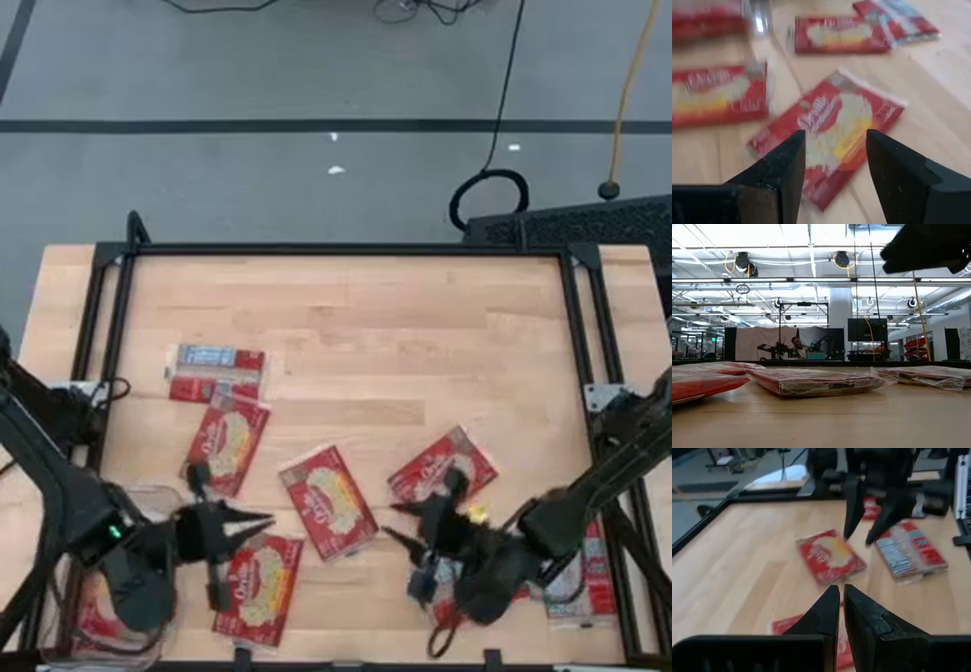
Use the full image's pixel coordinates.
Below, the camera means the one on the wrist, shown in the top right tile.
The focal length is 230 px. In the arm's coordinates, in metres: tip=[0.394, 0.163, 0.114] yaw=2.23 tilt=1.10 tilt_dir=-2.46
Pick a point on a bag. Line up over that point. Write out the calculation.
Bag: at (829, 130)
Going straight down, the gripper lands at: (831, 213)
Gap right in the picture ~ 0.002 m
Gap up in the picture ~ 0.081 m
Picture right, in the arm's axes = (cos(yaw), sin(yaw)) = (cos(2.23), sin(2.23)) = (-0.612, 0.790)
Picture up, in the arm's axes = (-sin(yaw), cos(yaw)) = (-0.790, -0.612)
Move = gap right * picture right + gap up * picture up = 0.002 * (-0.612, 0.790) + 0.081 * (-0.790, -0.612) = (-0.065, -0.048) m
Target = tip + move = (0.394, 0.163) + (-0.065, -0.048) = (0.329, 0.115) m
Distance to move = sqrt((-0.065)**2 + (-0.048)**2) = 0.081 m
Lined up already (within 0.02 m)? 0.081 >= 0.02, so no
